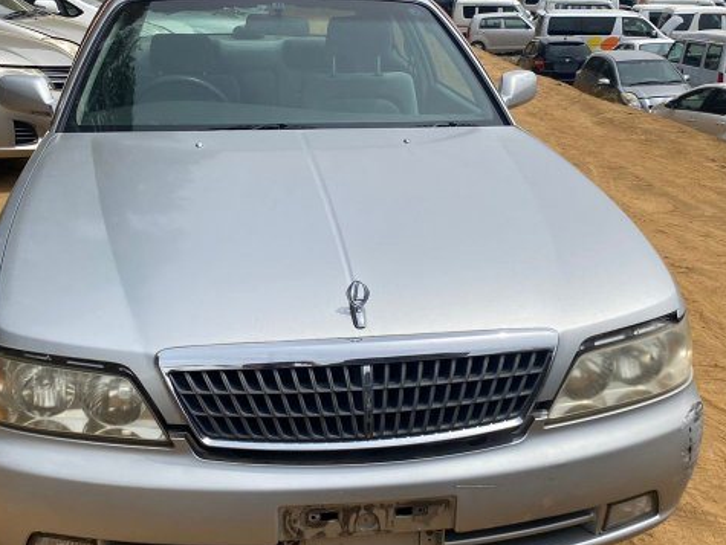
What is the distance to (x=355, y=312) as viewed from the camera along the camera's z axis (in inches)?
95.6

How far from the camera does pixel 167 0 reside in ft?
13.8

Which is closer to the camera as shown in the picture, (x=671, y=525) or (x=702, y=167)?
(x=671, y=525)

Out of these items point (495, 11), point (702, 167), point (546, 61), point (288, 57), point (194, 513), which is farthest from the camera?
point (495, 11)

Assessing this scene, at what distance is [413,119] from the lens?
388 cm

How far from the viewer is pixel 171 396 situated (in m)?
2.33

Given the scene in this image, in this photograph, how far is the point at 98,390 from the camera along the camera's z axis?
236 cm

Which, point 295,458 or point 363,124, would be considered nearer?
point 295,458

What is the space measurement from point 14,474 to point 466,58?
2.63 m

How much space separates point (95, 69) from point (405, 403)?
7.31 feet

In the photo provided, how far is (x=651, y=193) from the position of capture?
874cm

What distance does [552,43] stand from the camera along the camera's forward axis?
74.4ft

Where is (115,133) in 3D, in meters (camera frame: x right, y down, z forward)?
(-0.92, -0.52, 3.66)

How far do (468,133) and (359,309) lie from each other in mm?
1521

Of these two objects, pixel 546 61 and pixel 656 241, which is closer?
pixel 656 241

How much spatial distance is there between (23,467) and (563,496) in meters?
1.32

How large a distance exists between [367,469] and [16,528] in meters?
0.87

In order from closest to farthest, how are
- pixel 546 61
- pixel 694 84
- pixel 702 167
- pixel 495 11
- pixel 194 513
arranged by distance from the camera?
1. pixel 194 513
2. pixel 702 167
3. pixel 694 84
4. pixel 546 61
5. pixel 495 11

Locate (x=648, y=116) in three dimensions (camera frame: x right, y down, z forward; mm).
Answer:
(3836, -2096, 13511)

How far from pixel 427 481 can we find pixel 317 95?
1997mm

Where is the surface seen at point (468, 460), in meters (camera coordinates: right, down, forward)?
(0.25, 0.45, 2.40)

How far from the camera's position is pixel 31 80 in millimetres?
4207

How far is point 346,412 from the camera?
2.35 m
